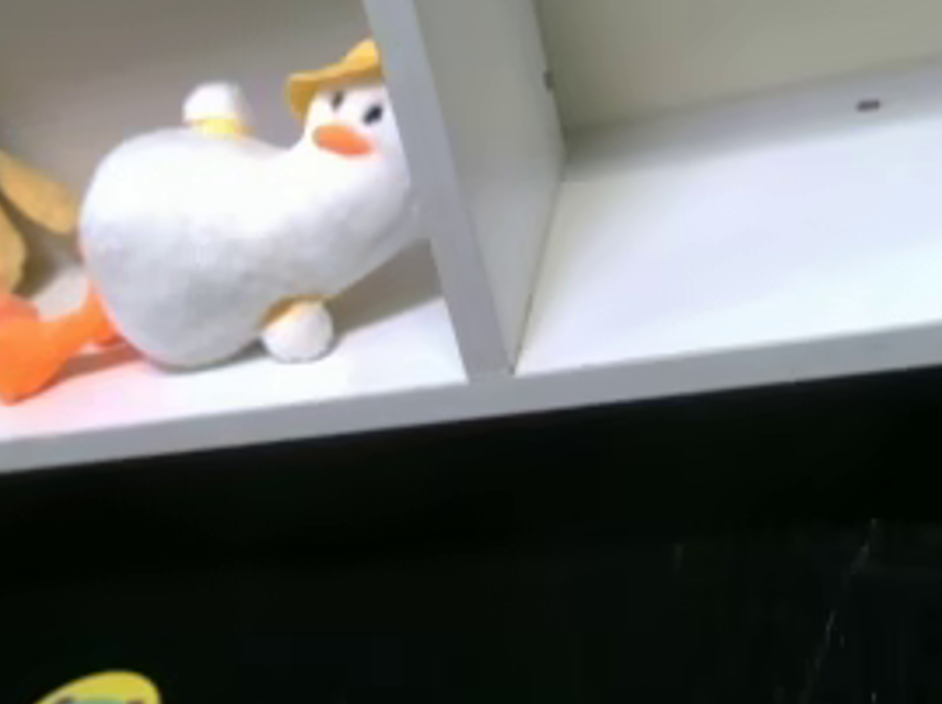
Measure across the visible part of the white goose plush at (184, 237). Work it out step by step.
Physical span ≈ 7.6 cm
Edge pixels: (156, 132), (218, 362)
Span in pixels = √((218 - 156)² + (362 - 132)²) = 238 px
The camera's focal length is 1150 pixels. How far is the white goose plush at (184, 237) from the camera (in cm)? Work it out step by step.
Distance from the camera = focal length · physical span / span in pixels = 1150 · 7.6 / 238 = 36.7 cm
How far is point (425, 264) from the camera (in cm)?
38.7
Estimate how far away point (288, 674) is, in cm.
36.8
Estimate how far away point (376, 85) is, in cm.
34.5
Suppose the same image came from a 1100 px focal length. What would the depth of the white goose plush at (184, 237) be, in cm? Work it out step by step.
Distance from the camera = focal length · physical span / span in pixels = 1100 · 7.6 / 238 = 35.1 cm
